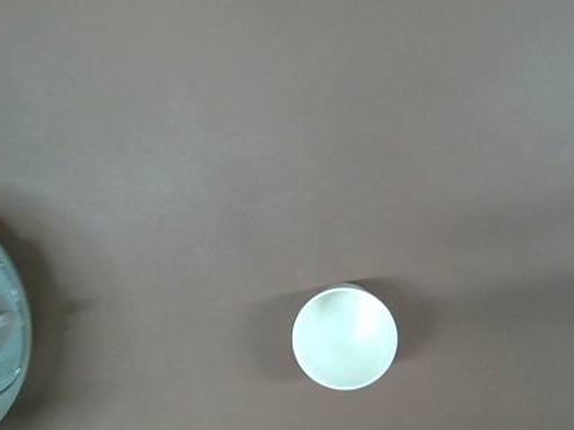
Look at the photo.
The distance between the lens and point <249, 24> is 47.2 cm.
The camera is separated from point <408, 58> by 46.0 cm.
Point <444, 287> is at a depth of 46.3 cm.
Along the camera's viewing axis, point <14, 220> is 49.9 cm out.
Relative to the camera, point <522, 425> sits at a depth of 46.0 cm.
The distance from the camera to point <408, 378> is 46.9 cm.
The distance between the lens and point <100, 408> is 49.8 cm.
